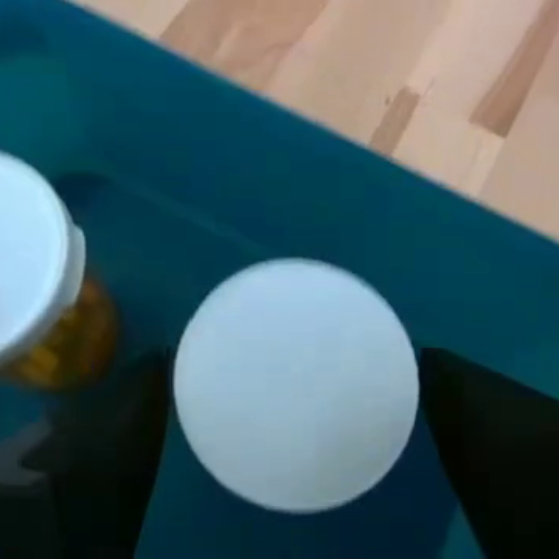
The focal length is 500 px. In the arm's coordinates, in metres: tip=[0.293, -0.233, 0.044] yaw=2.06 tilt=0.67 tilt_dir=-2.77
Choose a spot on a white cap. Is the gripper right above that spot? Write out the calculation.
White cap: pixel (297, 387)
Where the gripper would land: (291, 372)
Gap right in the image ≈ -0.001 m
Gap up in the image ≈ -0.005 m
Image right, in the arm's axes = (cos(yaw), sin(yaw)) = (cos(2.06), sin(2.06)) = (-0.470, 0.883)
Image up, in the arm's axes = (-sin(yaw), cos(yaw)) = (-0.883, -0.470)
Move = gap right × image right + gap up × image up = -0.001 × (-0.470, 0.883) + (-0.005) × (-0.883, -0.470) = (0.005, 0.001) m
Goal = tip + move = (0.293, -0.233) + (0.005, 0.001) = (0.298, -0.232) m
Length of the move = √(0.005² + 0.001²) = 0.005 m
Lined up (within 0.02 m)? 0.005 < 0.02, so yes
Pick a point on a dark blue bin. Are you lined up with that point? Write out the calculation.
Dark blue bin: pixel (238, 187)
Where the gripper would land: (291, 372)
Gap right in the image ≈ -0.010 m
Gap up in the image ≈ 0.058 m
Image right, in the arm's axes = (cos(yaw), sin(yaw)) = (cos(2.06), sin(2.06)) = (-0.470, 0.883)
Image up, in the arm's axes = (-sin(yaw), cos(yaw)) = (-0.883, -0.470)
Move = gap right × image right + gap up × image up = -0.010 × (-0.470, 0.883) + 0.058 × (-0.883, -0.470) = (-0.047, -0.036) m
Goal = tip + move = (0.293, -0.233) + (-0.047, -0.036) = (0.246, -0.269) m
Length of the move = √((-0.047)² + (-0.036)²) = 0.059 m
Lined up (within 0.02 m)? 0.059 ≥ 0.02, so no
